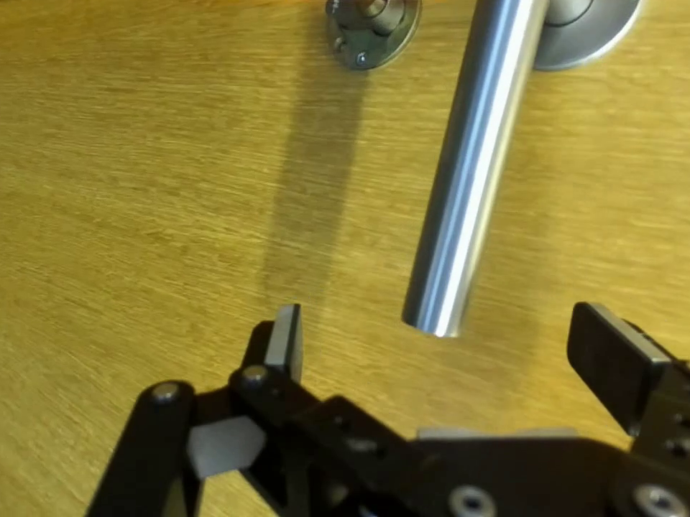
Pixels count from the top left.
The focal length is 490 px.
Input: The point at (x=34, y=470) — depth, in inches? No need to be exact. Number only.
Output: 15
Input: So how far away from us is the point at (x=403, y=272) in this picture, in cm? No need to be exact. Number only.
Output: 21
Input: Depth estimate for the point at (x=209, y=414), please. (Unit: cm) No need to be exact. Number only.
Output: 11
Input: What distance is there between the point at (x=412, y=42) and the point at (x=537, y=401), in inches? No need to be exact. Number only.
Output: 6
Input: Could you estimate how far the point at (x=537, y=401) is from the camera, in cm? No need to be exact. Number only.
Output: 18
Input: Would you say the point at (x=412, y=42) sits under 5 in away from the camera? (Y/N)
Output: N
